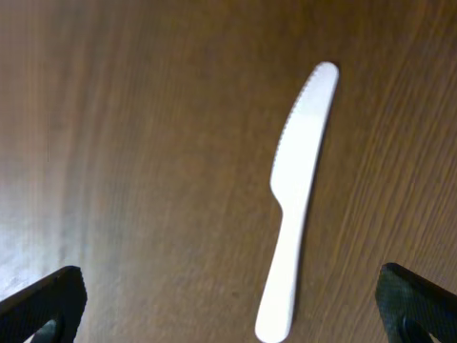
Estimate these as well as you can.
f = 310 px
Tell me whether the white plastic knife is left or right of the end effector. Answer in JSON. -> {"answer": "right"}
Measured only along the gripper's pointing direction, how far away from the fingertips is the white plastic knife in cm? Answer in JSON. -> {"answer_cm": 8.7}
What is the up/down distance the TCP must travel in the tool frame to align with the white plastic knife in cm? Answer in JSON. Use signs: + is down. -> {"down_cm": -0.7}
